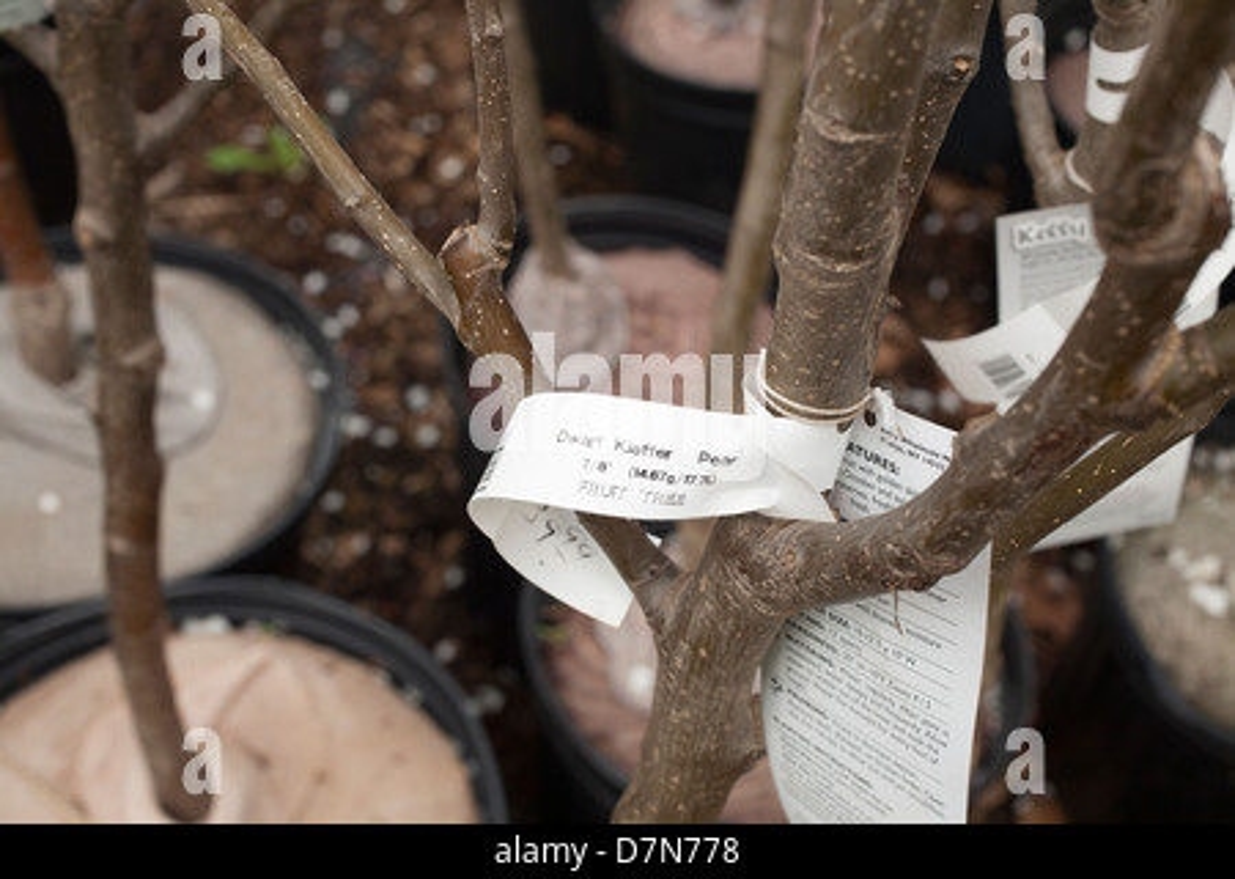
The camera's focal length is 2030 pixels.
The pot filled with soil @ x=618, y=707 appears at a camera distance of 1.10 metres.
From the viewpoint of this photo, the black nursery pot @ x=602, y=781 is 1.04 metres away.
The range from the camera to the white plant tag @ x=882, y=666 is 0.72 metres.
In this photo, of point x=86, y=693 and point x=638, y=569, the one closer to the camera is point x=638, y=569.
In camera coordinates, point x=48, y=462 has a depth of 1.22 metres.
The 3D distance between the black nursery pot @ x=602, y=781 and the white plant tag @ x=882, y=666 comes to 0.36 metres.
Measured in 3D, the distance from the pot filled with soil @ x=618, y=707 to point x=48, y=462 is 0.38 metres.
